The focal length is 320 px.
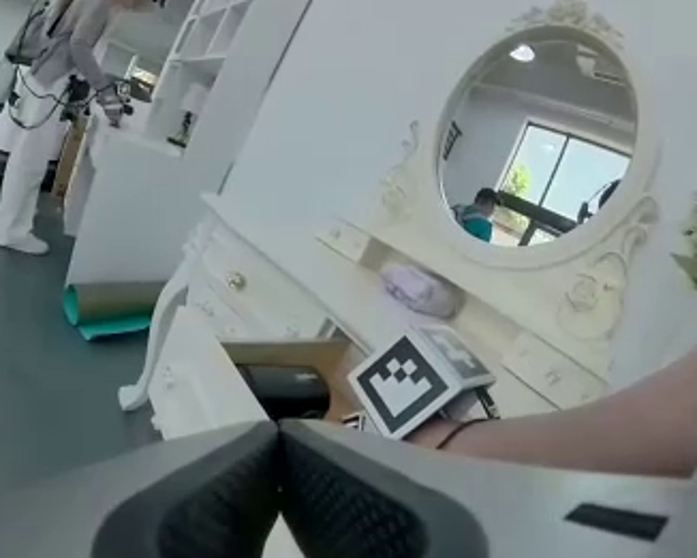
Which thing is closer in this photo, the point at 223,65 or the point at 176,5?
the point at 223,65

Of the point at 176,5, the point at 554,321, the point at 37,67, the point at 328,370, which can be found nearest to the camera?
the point at 328,370

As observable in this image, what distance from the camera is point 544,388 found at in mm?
516

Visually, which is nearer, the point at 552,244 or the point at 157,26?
the point at 552,244

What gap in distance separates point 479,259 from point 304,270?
41.6 cm

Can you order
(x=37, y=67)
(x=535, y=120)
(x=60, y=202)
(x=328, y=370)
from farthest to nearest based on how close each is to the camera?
(x=60, y=202)
(x=37, y=67)
(x=535, y=120)
(x=328, y=370)

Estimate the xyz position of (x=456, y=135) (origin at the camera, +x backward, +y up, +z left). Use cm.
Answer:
(-82.5, 37.5, -30.0)

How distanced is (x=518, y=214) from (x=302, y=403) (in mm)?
646

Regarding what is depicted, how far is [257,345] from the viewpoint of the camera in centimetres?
35.3

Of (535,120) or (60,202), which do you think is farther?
(60,202)

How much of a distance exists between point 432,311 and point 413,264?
0.375 feet

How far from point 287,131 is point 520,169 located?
0.89 metres

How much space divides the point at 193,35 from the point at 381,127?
1444 mm

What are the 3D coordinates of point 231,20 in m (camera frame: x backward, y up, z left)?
(-1.220, 1.265, 0.509)

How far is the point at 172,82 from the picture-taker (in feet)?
5.18

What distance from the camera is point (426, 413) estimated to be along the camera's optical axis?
0.22 meters

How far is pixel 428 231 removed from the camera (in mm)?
808

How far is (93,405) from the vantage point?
2.593 ft

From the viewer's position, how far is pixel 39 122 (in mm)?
969

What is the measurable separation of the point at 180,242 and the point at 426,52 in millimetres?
1307

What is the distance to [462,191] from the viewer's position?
807 millimetres

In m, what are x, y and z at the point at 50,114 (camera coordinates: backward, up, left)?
(-0.993, 0.780, 1.368)

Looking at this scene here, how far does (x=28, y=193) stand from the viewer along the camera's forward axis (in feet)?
3.49
